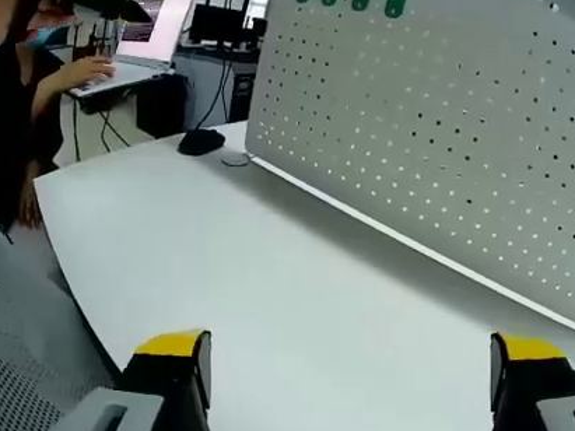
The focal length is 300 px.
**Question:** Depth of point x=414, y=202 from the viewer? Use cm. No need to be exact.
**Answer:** I'd estimate 37 centimeters.

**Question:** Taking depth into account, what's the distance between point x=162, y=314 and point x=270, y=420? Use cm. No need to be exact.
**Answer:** They're about 13 centimeters apart.

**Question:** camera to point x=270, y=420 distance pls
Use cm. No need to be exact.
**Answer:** Approximately 19 centimeters.

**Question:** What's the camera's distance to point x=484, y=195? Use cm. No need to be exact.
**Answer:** It's roughly 31 centimeters from the lens.

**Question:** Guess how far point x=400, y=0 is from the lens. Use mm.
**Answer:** 282 millimeters from the camera.

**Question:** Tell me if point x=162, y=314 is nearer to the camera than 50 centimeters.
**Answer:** yes

